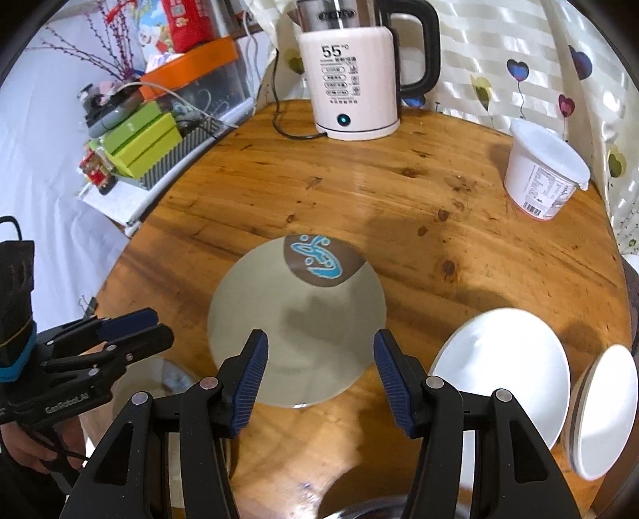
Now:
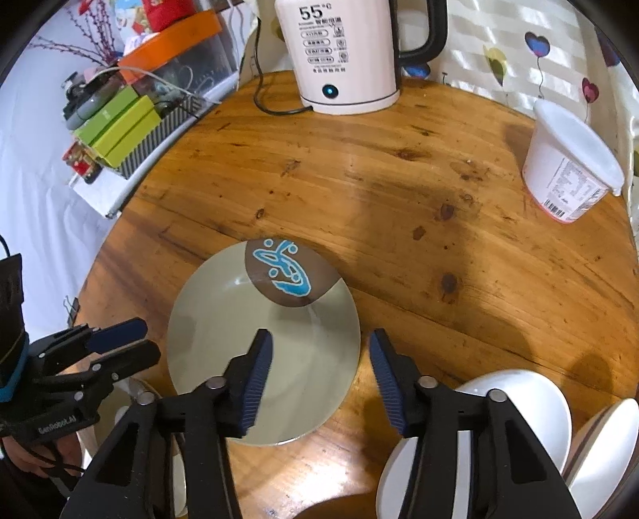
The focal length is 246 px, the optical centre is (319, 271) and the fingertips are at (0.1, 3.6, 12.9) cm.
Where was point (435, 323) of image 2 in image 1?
[441, 298]
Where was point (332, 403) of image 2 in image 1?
[360, 366]
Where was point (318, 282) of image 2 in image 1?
[348, 266]
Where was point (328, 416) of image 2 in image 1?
[357, 378]
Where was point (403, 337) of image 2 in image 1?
[417, 309]
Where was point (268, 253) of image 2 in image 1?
[304, 246]
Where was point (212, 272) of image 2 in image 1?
[251, 264]
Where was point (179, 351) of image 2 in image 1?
[219, 331]
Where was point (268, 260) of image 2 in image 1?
[304, 251]
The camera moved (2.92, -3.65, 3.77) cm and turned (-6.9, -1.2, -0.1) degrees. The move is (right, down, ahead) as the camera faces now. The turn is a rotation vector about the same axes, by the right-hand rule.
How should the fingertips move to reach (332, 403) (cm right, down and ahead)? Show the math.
Match in image 1: (360, 366)
Lens distortion: too large to triangulate
Estimated depth ~ 13.0 cm
Right of the camera ~ 0.8 cm
Down from the camera ~ 7.8 cm
From the fingertips = (right, down, depth) - fingertips = (0.8, 7.8, 13.0) - (0.1, 3.6, 12.9) = (0.7, 4.2, 0.1) cm
Between the fingers? no
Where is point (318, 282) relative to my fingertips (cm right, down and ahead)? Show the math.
Match in image 1: (348, 266)
Lens distortion: small
Without the rotation = (348, 266) rotated by (6.9, 1.2, 0.1) degrees = (354, 236)
Disparity in y = 236 - 282 = -46 px
Pixels from centre = 236 - 271 = -35 px
Depth = (focal length * move down - pixels from centre * move ahead) / disparity = (246 * (-3.65) - (-35) * 3.77) / (-46) = (-897.9 - (-131.95)) / (-46) = -765.95 / (-46) = 16.7 cm
Right of the camera = (x - centre x) * depth / focal length = (318 - 319) * 16.7 / 246 = -0.1 cm
Down from the camera = (y - centre y) * depth / focal length = (282 - 271) * 16.7 / 246 = 0.7 cm
From the fingertips = (right, down, depth) - fingertips = (-0.1, 0.7, 16.7) - (0.1, 3.6, 12.9) = (-0.2, -2.9, 3.8) cm
Between the fingers? no
